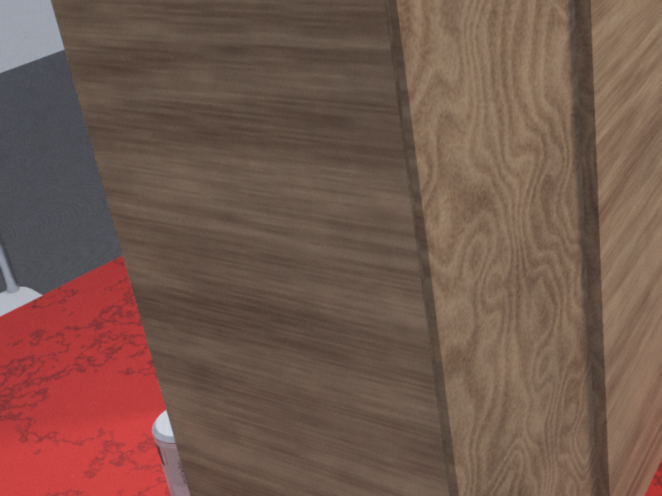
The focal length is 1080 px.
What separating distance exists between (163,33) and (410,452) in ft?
0.91

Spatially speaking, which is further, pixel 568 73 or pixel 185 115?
pixel 568 73

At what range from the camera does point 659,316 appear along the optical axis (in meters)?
0.91

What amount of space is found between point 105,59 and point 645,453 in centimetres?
58.1

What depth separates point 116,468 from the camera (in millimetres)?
1098

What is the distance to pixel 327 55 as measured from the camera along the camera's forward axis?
52.4 centimetres

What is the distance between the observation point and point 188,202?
2.076 feet

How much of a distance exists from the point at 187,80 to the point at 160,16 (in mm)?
36

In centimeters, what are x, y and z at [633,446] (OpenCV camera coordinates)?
(24.9, 16.4, 89.1)

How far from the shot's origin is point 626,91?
2.448ft

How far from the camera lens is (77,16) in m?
0.61

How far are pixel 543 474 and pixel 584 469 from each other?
3.43 inches

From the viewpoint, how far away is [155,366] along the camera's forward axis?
734 mm

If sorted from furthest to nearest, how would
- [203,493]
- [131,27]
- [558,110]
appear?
[203,493], [558,110], [131,27]

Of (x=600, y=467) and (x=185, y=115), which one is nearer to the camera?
(x=185, y=115)

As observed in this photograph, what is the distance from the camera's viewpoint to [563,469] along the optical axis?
0.78 metres

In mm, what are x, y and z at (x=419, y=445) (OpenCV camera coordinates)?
(51, 115, 624)

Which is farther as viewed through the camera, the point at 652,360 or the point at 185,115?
the point at 652,360

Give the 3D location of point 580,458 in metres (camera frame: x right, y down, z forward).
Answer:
(0.186, 0.157, 0.805)

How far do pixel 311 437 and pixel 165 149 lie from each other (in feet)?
0.66

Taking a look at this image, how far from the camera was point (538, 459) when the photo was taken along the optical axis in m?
0.73

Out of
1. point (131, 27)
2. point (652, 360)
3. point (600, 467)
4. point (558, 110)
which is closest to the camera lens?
point (131, 27)

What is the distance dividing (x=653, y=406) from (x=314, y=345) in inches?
16.58
